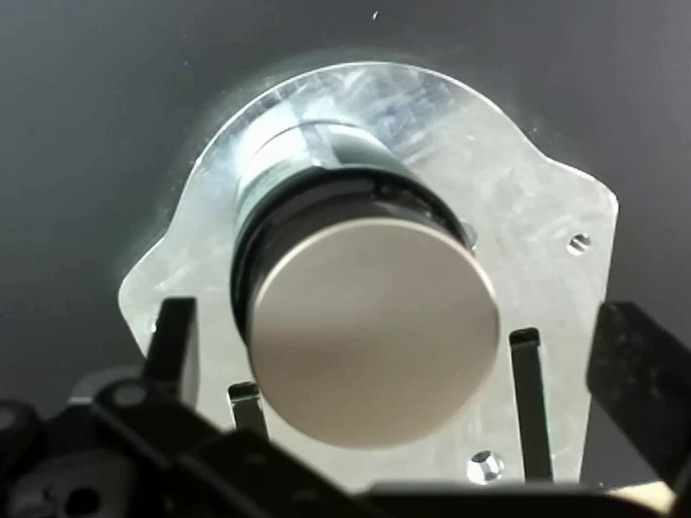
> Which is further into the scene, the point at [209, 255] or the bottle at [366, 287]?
point at [209, 255]
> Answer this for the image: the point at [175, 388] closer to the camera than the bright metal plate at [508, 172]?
yes
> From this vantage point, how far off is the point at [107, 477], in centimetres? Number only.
10.9
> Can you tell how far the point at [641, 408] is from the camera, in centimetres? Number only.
14.7
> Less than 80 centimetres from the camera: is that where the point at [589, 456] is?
yes
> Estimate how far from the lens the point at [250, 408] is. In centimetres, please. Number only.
29.3
